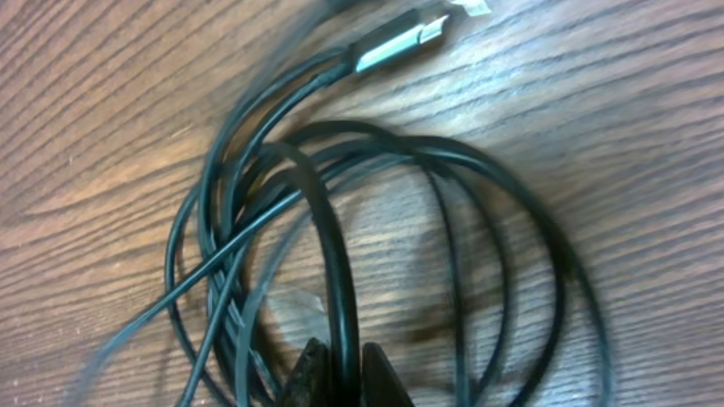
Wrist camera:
does the camera sit more than 0.1 m from the point at (x=635, y=70)
(yes/no)
Yes
what depth is the point at (x=191, y=208) at
Give it in m.
0.188 m
Check: the point at (x=580, y=206) nearer than 0.08 m to camera? (yes/no)
No
Does the camera see the point at (x=222, y=350) from a shorter distance than the point at (x=407, y=406)? (yes/no)
No
depth of the point at (x=360, y=245)
Give it in m.
0.166 m
Range to the point at (x=161, y=198)? Give it in m.
0.192 m
